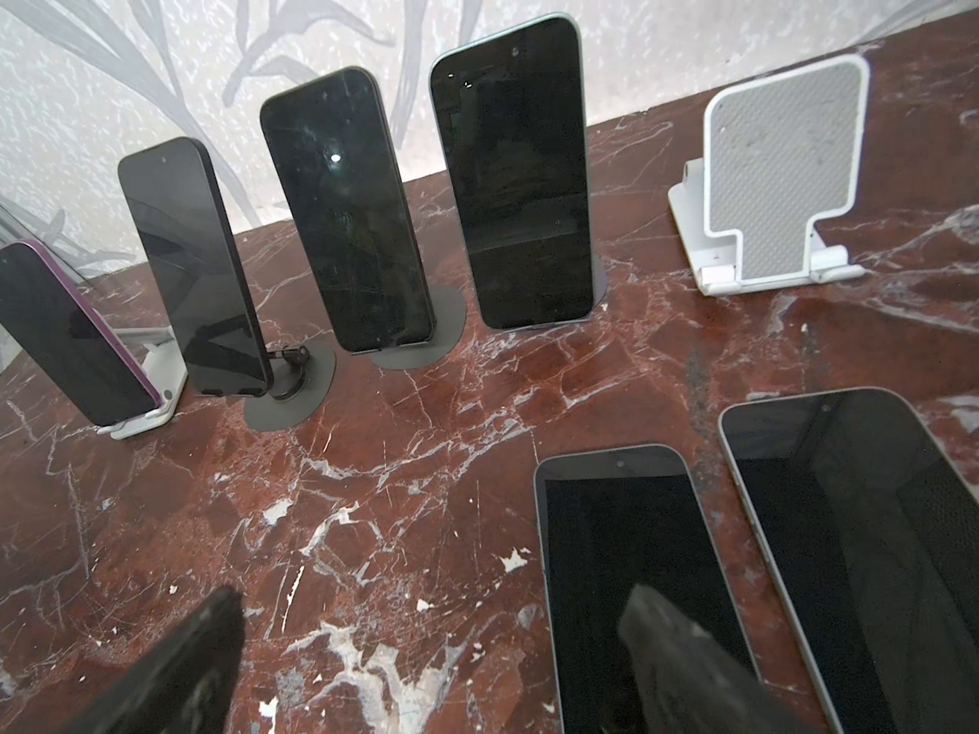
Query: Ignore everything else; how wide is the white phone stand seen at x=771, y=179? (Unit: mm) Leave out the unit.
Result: 112
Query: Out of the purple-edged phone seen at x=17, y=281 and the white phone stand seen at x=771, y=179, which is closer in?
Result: white phone stand
